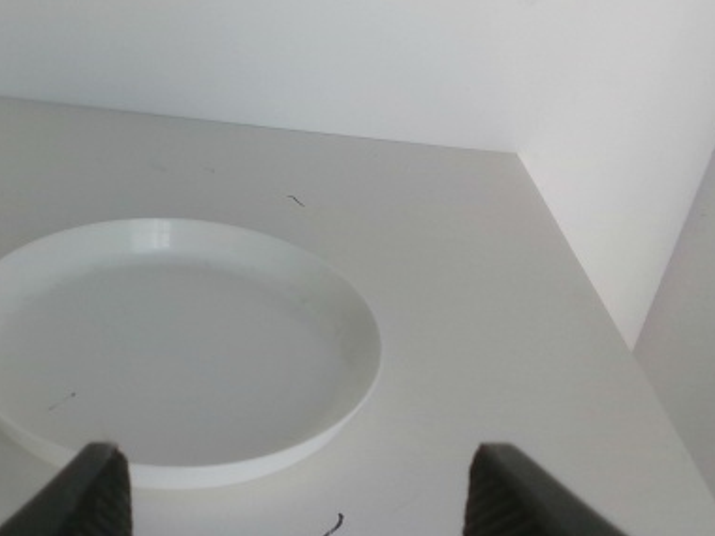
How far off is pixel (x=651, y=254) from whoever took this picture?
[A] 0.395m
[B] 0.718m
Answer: B
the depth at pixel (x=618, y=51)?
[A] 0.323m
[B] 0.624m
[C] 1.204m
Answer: B
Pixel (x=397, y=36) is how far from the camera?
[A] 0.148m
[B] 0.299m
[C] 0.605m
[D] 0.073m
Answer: C
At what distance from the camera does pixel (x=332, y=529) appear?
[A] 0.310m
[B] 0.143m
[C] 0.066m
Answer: A
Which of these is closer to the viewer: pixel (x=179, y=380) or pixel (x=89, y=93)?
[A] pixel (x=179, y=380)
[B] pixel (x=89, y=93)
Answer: A
